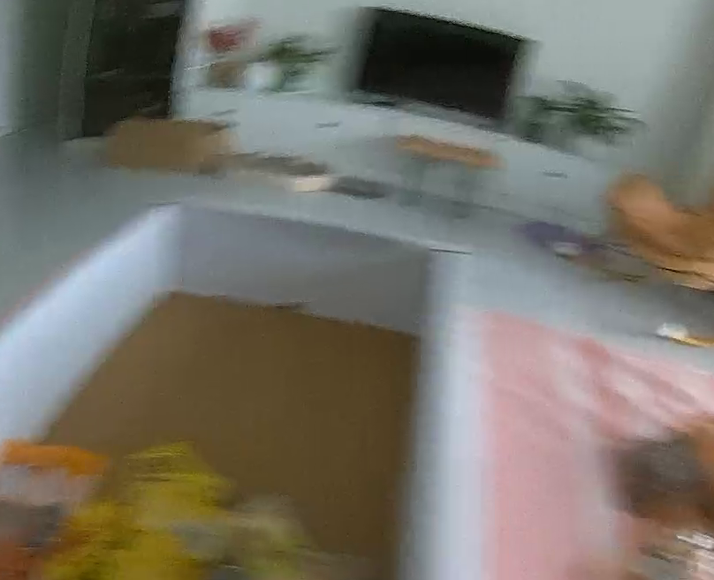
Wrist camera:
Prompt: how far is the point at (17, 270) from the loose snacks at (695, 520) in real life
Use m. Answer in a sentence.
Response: The point at (17, 270) lies at a distance from the loose snacks at (695, 520) of about 2.09 m.

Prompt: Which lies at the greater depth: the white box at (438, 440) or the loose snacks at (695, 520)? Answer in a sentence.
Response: Between the white box at (438, 440) and the loose snacks at (695, 520), the greater distance from the camera belongs to the loose snacks.

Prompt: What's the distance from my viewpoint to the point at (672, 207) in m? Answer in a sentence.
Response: In this image, the depth of the point at (672, 207) is roughly 1.96 m.

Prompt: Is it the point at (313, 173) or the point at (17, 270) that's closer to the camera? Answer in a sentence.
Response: Comparing the point at (313, 173) with the point at (17, 270), the nearer to the camera is the point at (17, 270).

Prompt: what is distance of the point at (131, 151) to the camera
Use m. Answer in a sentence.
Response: Looking through the camera, the point at (131, 151) is about 2.70 m away.

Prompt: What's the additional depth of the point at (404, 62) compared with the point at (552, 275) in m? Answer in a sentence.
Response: The extra depth of the point at (404, 62) over the point at (552, 275) is 0.59 m.

